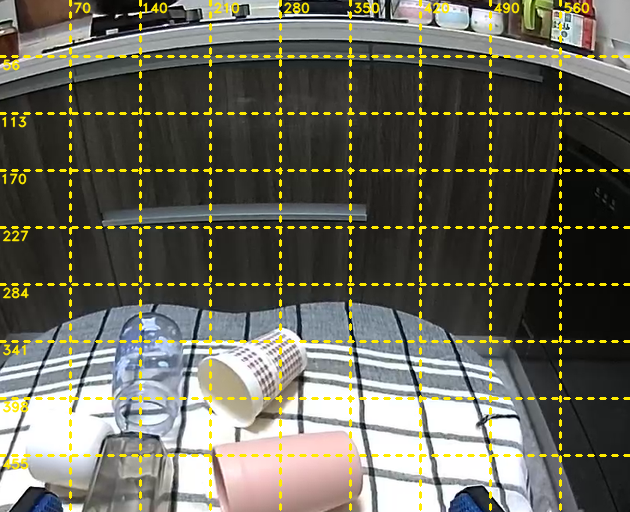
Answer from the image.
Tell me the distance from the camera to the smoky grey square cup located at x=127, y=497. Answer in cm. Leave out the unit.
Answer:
28.9
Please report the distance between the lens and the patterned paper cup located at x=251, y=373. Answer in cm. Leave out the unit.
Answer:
40.8
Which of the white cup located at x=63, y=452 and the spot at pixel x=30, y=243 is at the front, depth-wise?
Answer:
white cup located at x=63, y=452
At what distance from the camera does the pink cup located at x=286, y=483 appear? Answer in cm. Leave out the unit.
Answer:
31.0
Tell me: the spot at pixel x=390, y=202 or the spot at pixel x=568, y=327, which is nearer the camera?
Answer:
spot at pixel x=568, y=327
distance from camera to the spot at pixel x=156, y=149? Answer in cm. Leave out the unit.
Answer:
95.7
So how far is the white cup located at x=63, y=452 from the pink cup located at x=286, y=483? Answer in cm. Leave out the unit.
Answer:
18.3
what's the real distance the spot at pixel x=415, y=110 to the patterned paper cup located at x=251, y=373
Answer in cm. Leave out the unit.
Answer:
70.2
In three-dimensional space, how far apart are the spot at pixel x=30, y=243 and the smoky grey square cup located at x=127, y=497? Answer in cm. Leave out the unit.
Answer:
96.5
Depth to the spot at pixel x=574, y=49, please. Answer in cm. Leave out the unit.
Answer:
86.6
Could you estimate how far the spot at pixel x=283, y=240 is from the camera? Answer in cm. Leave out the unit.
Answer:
106.0
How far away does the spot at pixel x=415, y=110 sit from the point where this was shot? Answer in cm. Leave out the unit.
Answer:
92.5
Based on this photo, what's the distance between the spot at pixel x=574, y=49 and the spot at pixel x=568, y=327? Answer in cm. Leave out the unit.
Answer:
59.1
